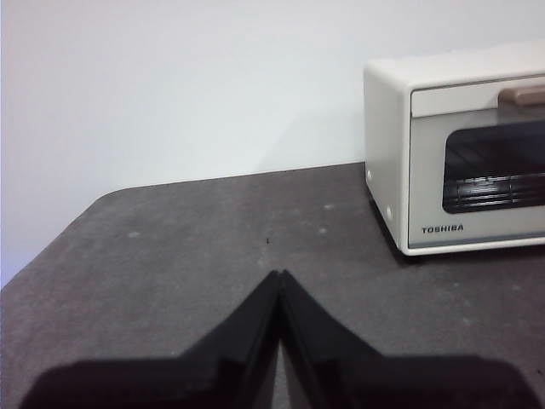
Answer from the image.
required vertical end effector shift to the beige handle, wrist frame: 4.3 cm up.
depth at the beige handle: 31.8 cm.
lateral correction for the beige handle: Right.
